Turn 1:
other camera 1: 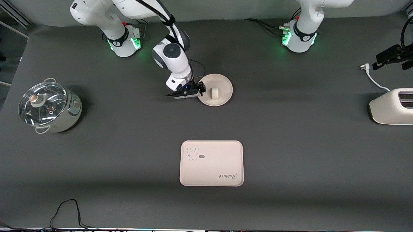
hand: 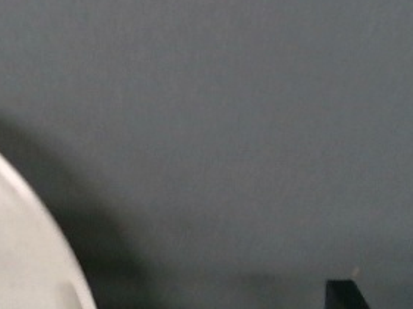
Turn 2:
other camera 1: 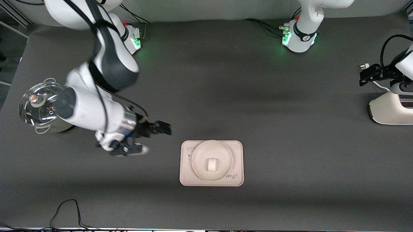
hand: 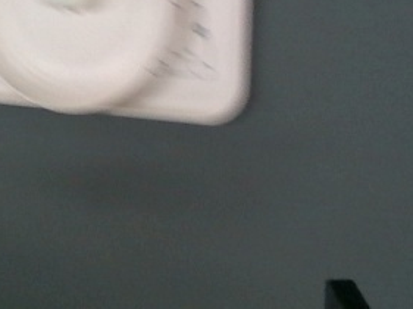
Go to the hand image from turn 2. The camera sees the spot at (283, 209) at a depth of 489 millimetres.
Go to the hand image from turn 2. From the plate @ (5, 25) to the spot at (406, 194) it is 375 millimetres.
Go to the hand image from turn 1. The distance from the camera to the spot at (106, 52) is 171 millimetres.
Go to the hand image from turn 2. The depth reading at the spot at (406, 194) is 458 millimetres.
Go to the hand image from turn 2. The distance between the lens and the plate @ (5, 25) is 505 millimetres.
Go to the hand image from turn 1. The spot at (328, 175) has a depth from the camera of 170 millimetres.
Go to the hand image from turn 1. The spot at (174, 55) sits 169 millimetres from the camera.
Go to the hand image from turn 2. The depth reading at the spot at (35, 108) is 524 millimetres.
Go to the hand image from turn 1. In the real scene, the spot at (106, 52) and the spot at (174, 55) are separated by 21 millimetres, point to point.
